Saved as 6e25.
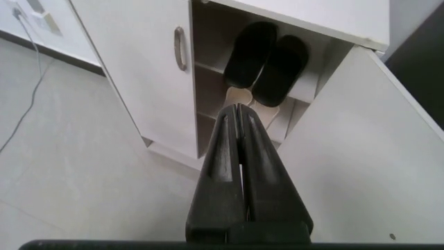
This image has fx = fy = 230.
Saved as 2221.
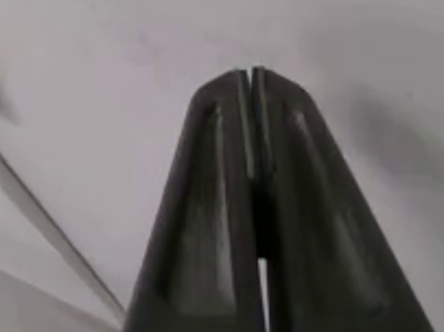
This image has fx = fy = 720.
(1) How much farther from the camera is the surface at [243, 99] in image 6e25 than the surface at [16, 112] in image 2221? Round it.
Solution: 51 cm
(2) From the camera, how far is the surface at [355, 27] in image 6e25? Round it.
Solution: 33 cm
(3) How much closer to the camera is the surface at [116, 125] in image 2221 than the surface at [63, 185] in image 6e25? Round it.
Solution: 78 cm
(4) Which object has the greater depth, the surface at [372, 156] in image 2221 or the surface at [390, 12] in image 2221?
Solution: The surface at [372, 156] in image 2221
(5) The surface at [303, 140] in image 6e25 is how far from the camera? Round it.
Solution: 55 cm
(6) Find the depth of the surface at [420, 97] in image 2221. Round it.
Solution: 16 cm
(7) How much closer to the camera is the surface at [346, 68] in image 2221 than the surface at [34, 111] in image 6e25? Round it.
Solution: 103 cm
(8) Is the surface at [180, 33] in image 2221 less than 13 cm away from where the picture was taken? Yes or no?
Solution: No
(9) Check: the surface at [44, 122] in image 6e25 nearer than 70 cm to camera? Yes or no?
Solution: No
